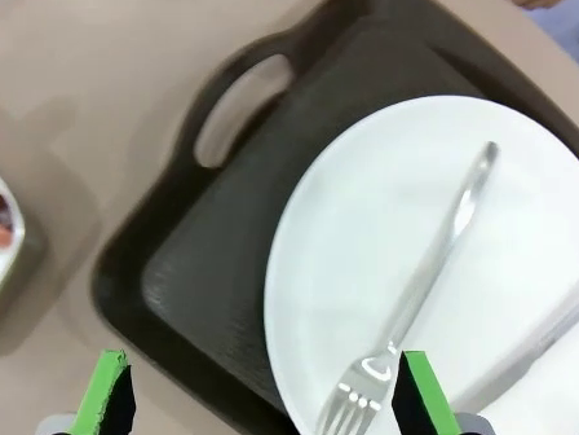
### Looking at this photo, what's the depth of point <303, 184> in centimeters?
roughly 26.3 cm

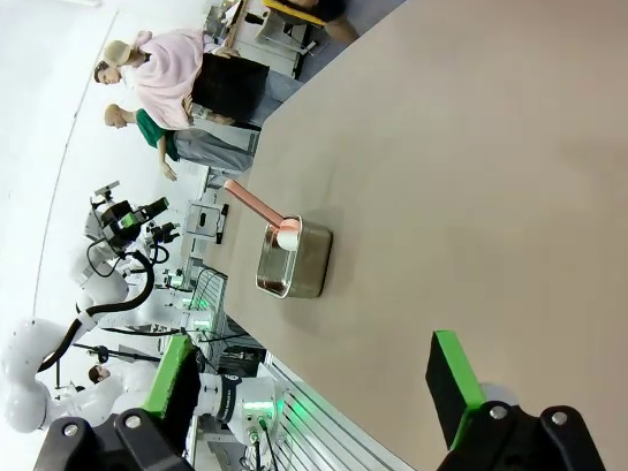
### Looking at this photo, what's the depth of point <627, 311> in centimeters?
roughly 20.9 cm

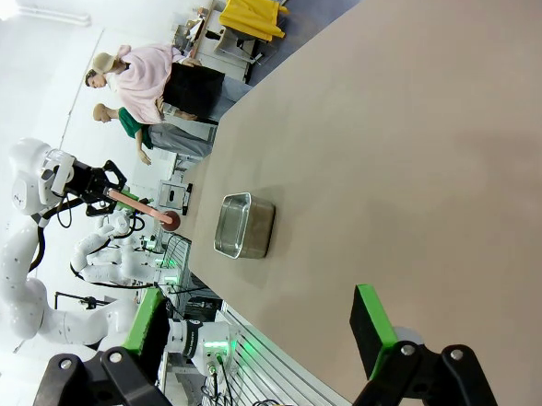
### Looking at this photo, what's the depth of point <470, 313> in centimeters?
roughly 23.7 cm

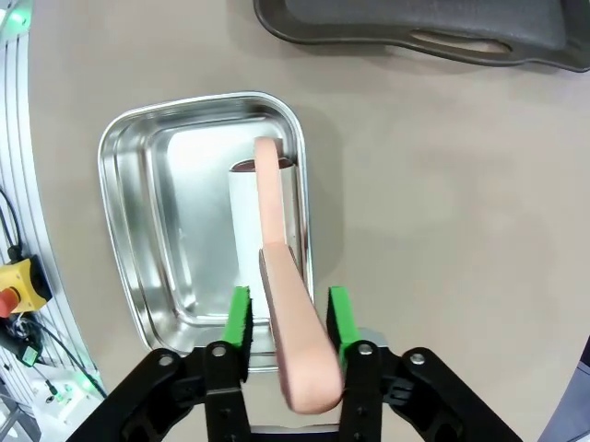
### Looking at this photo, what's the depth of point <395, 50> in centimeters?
roughly 20.9 cm

